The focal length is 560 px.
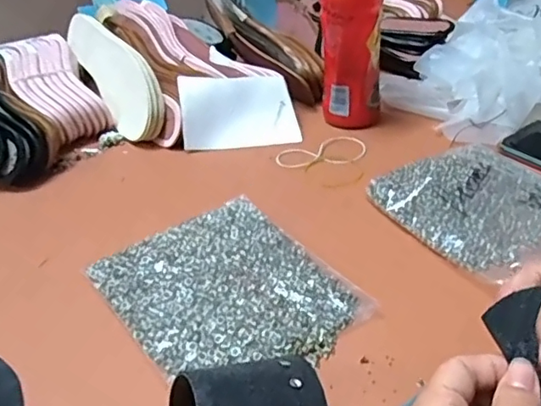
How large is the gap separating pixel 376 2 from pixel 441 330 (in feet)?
1.081

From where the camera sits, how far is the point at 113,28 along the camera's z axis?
27.73 inches

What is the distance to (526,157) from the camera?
54.1cm

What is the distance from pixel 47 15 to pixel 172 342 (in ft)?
2.036

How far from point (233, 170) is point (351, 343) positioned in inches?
9.75

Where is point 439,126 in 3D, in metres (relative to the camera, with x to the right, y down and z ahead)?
(0.186, -0.084, 0.606)

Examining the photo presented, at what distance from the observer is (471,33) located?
0.679 metres

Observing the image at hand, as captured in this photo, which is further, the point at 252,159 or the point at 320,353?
the point at 252,159

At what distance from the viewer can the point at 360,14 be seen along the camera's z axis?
551mm

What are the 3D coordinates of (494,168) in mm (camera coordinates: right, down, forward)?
(205, -32, 500)

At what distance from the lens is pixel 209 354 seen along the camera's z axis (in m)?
0.376

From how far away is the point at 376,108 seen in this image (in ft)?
2.028

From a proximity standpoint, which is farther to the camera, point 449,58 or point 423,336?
point 449,58

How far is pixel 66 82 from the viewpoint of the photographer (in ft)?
2.114

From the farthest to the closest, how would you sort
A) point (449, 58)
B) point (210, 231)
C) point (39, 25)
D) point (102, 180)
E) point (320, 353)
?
point (39, 25), point (449, 58), point (102, 180), point (210, 231), point (320, 353)

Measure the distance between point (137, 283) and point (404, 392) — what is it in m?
0.208

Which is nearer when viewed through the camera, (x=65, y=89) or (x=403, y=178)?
(x=403, y=178)

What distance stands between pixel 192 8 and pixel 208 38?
0.970 feet

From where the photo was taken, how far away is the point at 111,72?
0.658 m

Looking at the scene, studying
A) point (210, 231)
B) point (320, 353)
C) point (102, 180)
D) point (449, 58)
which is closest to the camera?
point (320, 353)

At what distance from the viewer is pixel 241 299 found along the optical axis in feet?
1.326

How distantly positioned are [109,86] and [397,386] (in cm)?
47.8

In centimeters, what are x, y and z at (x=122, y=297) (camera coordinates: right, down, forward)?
(-10.7, 6.9, 42.5)
